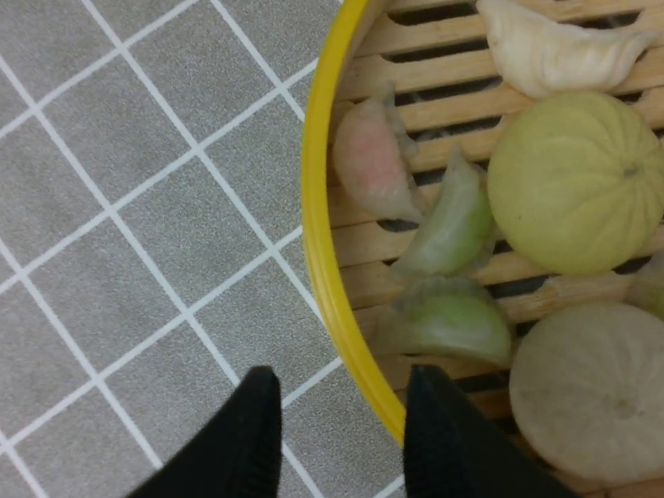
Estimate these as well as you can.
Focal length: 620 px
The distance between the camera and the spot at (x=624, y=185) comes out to 17.0 centimeters.
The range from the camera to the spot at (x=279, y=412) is 10.7 centimeters.
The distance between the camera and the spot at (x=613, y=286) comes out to 20.7 centimeters.
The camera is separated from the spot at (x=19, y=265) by 22.7 centimeters.
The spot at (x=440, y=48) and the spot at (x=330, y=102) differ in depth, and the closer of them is the spot at (x=330, y=102).
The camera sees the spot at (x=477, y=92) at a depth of 21.2 centimeters.
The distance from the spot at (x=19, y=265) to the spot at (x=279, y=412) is 16.0 centimeters.
